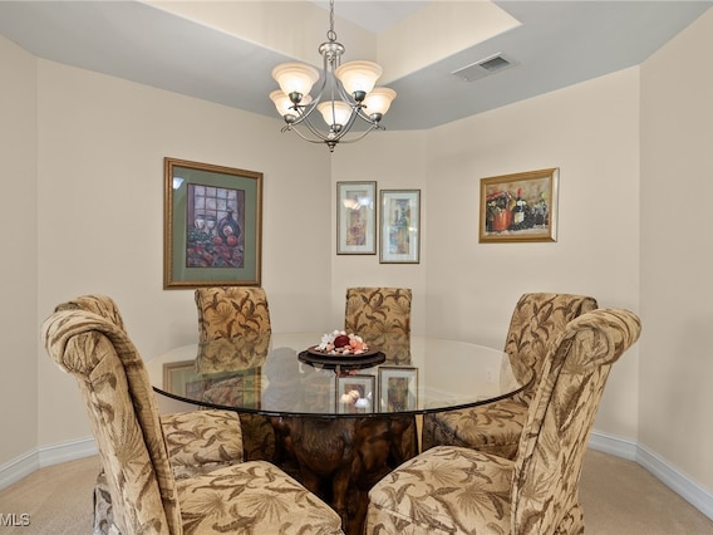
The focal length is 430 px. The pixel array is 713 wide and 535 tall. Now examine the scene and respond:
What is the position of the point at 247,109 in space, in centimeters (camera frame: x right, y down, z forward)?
(-87, -127, 346)

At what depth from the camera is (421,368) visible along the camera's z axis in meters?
1.93

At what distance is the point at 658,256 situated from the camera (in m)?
2.61

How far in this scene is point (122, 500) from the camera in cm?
96

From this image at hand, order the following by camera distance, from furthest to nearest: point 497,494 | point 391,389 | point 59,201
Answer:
point 59,201 > point 391,389 > point 497,494

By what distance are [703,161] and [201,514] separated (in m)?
2.75

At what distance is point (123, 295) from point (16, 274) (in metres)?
0.61

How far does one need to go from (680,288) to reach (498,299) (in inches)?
49.4

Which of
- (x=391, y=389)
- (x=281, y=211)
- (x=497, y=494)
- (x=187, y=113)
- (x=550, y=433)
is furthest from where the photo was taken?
(x=281, y=211)

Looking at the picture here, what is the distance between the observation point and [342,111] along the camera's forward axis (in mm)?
2255

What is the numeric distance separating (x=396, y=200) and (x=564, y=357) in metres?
3.04

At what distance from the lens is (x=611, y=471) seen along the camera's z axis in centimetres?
262

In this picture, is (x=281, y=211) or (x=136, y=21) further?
(x=281, y=211)

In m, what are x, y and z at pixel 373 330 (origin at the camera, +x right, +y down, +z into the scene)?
(0.12, 0.46, 3.13)

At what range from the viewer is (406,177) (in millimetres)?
3986

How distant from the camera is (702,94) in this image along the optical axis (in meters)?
2.28

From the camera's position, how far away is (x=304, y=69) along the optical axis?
1974mm

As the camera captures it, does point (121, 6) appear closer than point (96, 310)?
No

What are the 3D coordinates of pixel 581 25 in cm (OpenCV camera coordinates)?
(116, -125, 227)

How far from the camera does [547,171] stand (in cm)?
318

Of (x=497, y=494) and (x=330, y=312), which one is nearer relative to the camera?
(x=497, y=494)

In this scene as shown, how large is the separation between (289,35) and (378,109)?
855mm

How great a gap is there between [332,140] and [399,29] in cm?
119
